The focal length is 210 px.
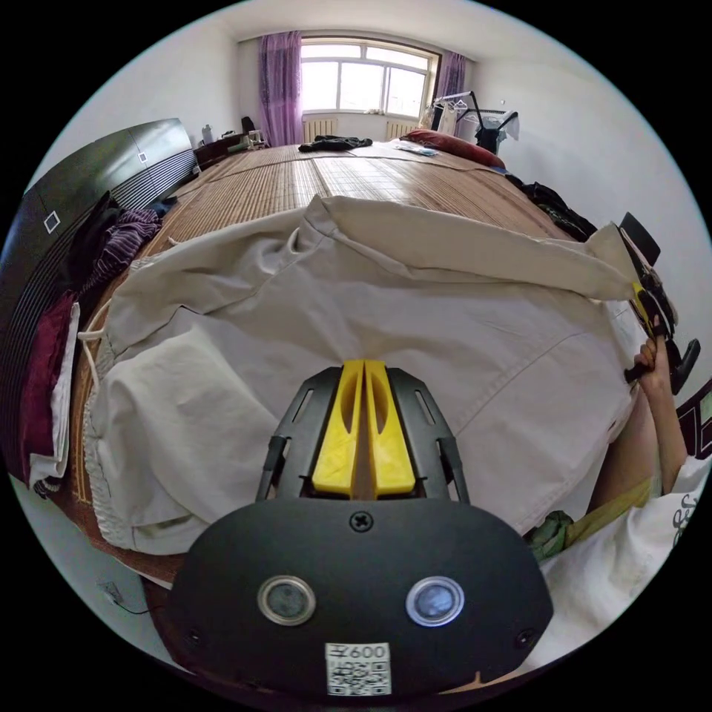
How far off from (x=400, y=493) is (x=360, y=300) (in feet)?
0.62

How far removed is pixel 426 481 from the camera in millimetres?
62

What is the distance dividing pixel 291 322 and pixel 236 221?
338mm

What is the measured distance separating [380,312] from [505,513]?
9.34 inches

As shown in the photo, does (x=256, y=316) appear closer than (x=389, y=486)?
No

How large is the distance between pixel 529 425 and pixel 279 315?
28.4 centimetres

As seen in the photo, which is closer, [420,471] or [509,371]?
[420,471]

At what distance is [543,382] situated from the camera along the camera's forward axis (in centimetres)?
19.4

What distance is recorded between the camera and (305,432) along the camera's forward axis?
78 mm

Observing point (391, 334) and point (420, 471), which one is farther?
point (391, 334)

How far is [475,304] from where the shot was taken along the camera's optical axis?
0.23m

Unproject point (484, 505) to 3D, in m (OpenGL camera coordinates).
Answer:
(0.110, -0.127, -0.141)

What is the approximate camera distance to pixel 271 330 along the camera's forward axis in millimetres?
197

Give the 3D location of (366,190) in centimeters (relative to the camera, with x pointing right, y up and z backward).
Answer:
(1.3, 42.5, -41.1)

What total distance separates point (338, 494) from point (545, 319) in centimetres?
34.9

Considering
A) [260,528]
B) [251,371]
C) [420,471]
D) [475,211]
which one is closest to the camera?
[260,528]

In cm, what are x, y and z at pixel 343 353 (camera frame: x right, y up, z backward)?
(-1.6, 0.9, -19.4)

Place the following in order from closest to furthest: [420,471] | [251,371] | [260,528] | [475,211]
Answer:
[260,528] < [420,471] < [251,371] < [475,211]

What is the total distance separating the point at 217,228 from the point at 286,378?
393mm

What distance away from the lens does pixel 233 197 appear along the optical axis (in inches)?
15.33

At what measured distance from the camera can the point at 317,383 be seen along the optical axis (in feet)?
0.34

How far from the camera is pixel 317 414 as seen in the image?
0.282 feet

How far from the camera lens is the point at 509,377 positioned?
0.638 feet
